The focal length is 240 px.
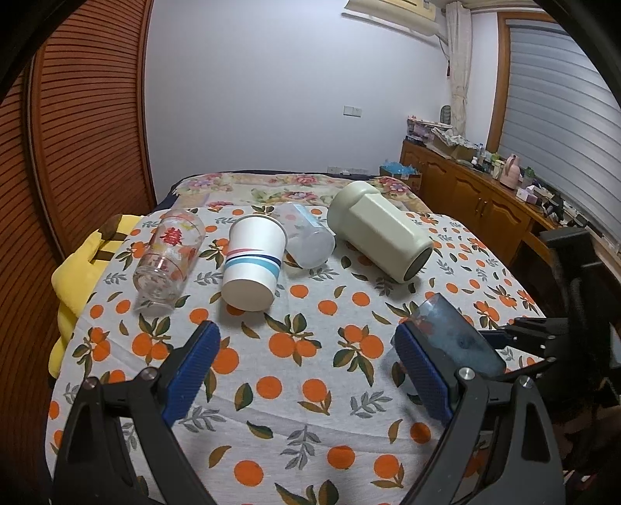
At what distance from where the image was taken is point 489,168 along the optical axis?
139.1 cm

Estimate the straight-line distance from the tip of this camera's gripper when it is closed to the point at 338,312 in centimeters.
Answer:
12.0

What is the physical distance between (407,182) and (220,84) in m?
1.800

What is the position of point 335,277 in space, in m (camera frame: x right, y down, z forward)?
(0.032, 0.024, 0.287)

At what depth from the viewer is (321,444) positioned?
5.34 inches

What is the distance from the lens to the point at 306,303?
0.819 feet

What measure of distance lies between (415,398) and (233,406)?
154 mm

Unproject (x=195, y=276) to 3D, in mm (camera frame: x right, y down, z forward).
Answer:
(-136, 22, 261)

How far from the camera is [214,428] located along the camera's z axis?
13.4 cm

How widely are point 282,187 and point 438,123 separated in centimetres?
165.5

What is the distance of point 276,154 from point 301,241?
1.983 metres

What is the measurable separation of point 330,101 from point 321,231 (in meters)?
2.011

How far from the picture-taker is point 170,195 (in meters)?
1.021

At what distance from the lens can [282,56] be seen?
4.740 ft

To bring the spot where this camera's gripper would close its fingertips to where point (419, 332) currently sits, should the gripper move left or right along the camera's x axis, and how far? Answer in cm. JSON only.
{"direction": "right", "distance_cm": 5.1}

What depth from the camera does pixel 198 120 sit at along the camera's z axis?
1.659m

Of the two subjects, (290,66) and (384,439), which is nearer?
(384,439)

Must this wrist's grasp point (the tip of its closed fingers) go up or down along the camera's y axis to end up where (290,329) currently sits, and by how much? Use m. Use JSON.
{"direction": "down", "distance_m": 0.033}

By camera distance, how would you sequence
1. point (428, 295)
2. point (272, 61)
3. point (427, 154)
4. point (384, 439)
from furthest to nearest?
point (427, 154) > point (272, 61) > point (428, 295) > point (384, 439)

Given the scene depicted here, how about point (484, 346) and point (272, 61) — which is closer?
point (484, 346)

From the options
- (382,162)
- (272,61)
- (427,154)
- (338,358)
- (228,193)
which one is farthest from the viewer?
(382,162)

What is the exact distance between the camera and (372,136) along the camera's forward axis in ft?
6.623

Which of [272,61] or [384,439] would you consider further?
[272,61]

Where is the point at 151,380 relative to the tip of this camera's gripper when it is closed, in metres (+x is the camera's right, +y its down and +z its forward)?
(-0.055, 0.008, -0.069)

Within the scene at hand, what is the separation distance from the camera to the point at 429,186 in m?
1.770

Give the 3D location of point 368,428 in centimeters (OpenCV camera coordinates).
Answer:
(4.7, 13.3, 14.7)

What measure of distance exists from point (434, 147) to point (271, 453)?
216.2cm
